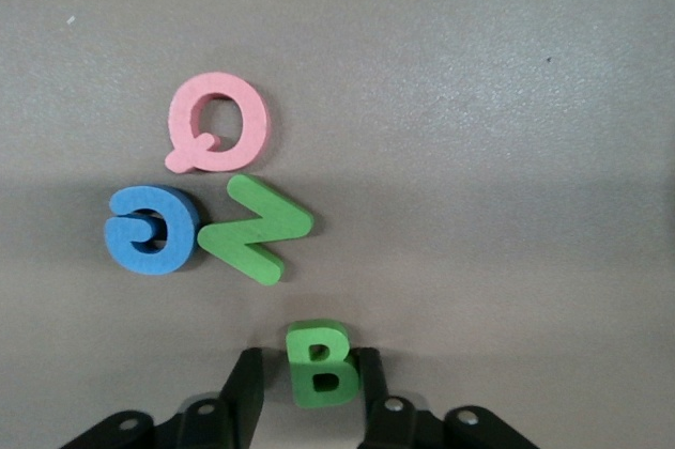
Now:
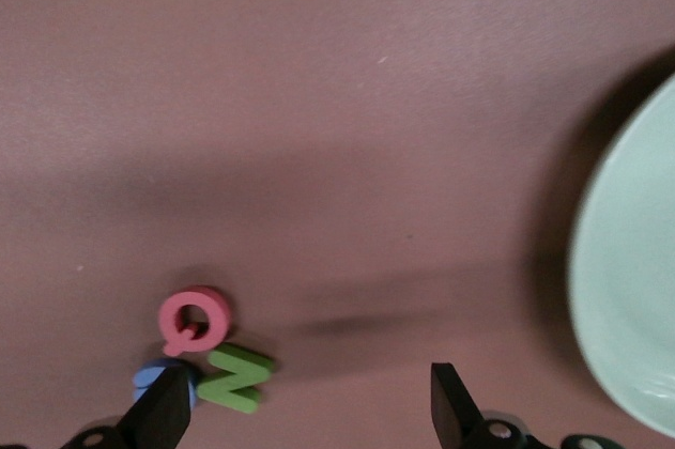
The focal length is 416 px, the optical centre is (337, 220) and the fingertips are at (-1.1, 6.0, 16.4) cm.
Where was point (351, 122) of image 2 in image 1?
out of view
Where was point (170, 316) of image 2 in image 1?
[188, 108]
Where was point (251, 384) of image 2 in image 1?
[282, 238]
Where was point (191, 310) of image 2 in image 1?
[217, 111]
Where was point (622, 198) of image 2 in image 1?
out of view
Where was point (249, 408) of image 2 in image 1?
[269, 278]
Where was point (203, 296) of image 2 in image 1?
[243, 84]
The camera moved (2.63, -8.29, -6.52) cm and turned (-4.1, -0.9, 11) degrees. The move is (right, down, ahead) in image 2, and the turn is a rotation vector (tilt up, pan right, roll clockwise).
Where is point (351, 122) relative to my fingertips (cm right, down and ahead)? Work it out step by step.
Same point in image 1: out of view, so can't triangulate
Depth by eye ≈ 18.4 cm
Right of the camera = (x - centre x) · depth / focal length = (351 - 337) · 18.4 / 416 = 0.6 cm
Down from the camera = (y - centre y) · depth / focal length = (122 - 220) · 18.4 / 416 = -4.3 cm
From the fingertips = (right, down, depth) - fingertips = (0.6, -4.3, 18.4) - (-1.1, 6.0, 16.4) = (1.7, -10.3, 2.0) cm
Between the fingers? no
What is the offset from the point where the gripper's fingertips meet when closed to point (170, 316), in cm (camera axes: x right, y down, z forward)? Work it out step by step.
Same point in image 1: (188, 108)
Lens distortion: small
Without the rotation = (188, 108) rotated by (4.1, 0.9, -11) degrees = (171, 107)
Shift in y = 107 - 316 = -209 px
Pixels from centre = 107 - 220 = -113 px
Depth = (focal length · move down - pixels from centre · move ahead) / shift = (416 · (-8.29) - (-113) · (-6.52)) / (-209) = (-3448.64 - 736.76) / (-209) = -4185.4 / (-209) = 20.0 cm
Right of the camera = (x - centre x) · depth / focal length = (170 - 337) · 20.0 / 416 = -8.0 cm
Down from the camera = (y - centre y) · depth / focal length = (316 - 220) · 20.0 / 416 = 4.6 cm
From the fingertips = (right, down, depth) - fingertips = (-8.0, 4.6, 20.0) - (-1.1, 6.0, 16.4) = (-6.9, -1.4, 3.6) cm
Between the fingers? no
